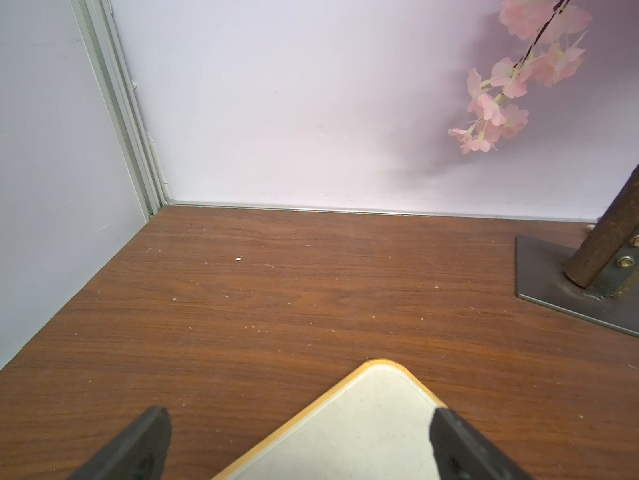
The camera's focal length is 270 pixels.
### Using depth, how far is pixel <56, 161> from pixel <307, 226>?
~0.312m

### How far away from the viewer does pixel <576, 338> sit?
~0.265m

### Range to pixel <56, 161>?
~0.286m

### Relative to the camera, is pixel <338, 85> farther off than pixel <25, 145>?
Yes

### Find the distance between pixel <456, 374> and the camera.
~0.223m

